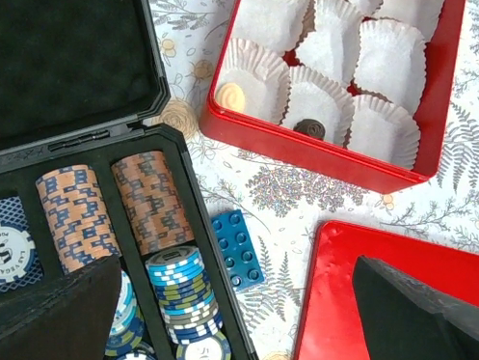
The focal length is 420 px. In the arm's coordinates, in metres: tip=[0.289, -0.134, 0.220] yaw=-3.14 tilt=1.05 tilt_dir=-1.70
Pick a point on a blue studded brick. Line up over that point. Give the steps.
Blue studded brick: at (238, 248)
Where the gripper would land: (194, 275)
Error right in the image ~ 0.041 m
Error up in the image ~ 0.023 m
Image right, in the arm's axes = (cos(yaw), sin(yaw)) = (cos(-3.14), sin(-3.14)) = (-1.000, -0.002)
Image up, in the arm's axes = (-sin(yaw), cos(yaw)) = (0.002, -1.000)
Move = error right * image right + error up * image up = 0.041 * (-1.000, -0.002) + 0.023 * (0.002, -1.000) = (-0.041, -0.023) m
Goal = tip + move = (0.289, -0.134) + (-0.041, -0.023) = (0.248, -0.157) m
Distance to move = sqrt((-0.041)**2 + (-0.023)**2) = 0.047 m
Lined up before moving (within 0.02 m)? 0.047 >= 0.02, so no
